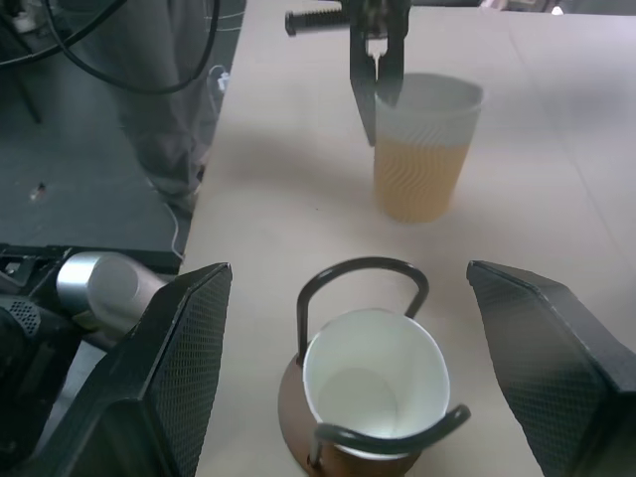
**Question:** What's the distance between pixel (110, 312) and pixel (610, 199), in m?
**Answer:** 0.526 m

**Question:** What is the depth value of pixel (413, 191), in m?
**Answer:** 0.314 m

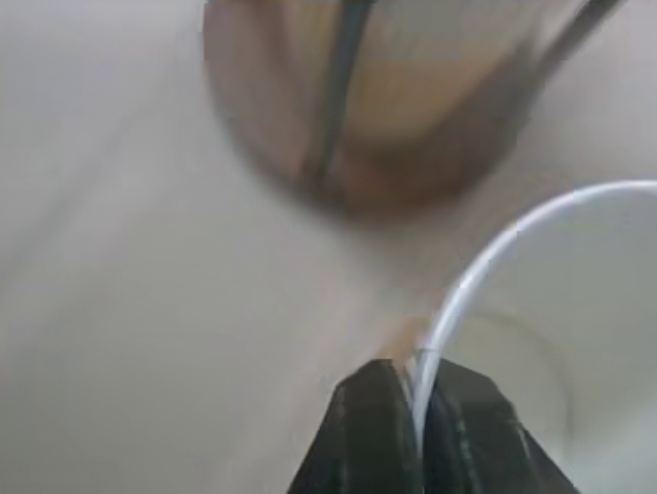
**Question:** What's the distance between pixel (128, 171) and pixel (366, 239), in m?
**Answer:** 0.069 m

**Question:** What is the depth value of pixel (126, 391), in m?
**Answer:** 0.189 m

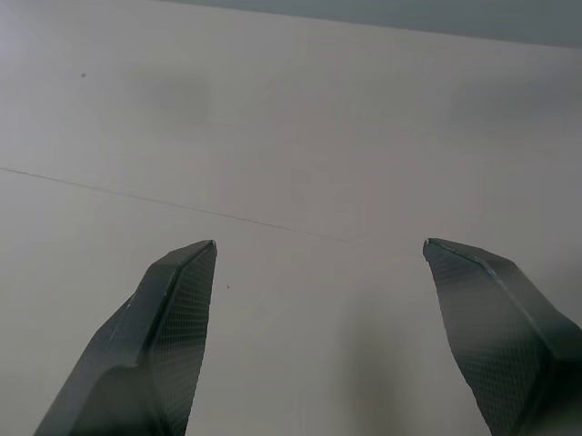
**Question:** What's the distance between pixel (195, 277) and pixel (506, 307), in m?
**Answer:** 0.063 m

**Question:** What is the depth value of pixel (145, 221), in m?
**Answer:** 0.217 m

